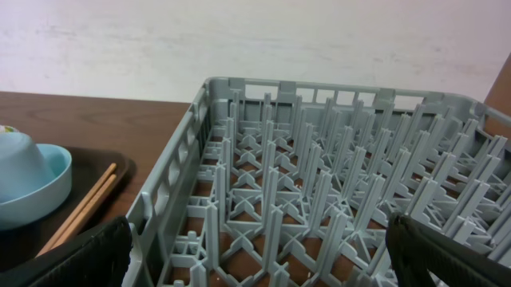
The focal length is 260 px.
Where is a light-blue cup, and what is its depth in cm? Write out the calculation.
Location: (27, 174)
Edge pixels: (28, 135), (28, 194)
Apparent size = 194 - 135 = 59 px
True size ~ 6.2 cm
Depth = focal length * true size / apparent size = 260 * 6.2 / 59 = 27.3 cm
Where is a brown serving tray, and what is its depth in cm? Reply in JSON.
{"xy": [24, 240], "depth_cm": 27.1}
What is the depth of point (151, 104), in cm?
59.2
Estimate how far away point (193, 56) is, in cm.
55.6
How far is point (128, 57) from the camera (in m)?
0.559
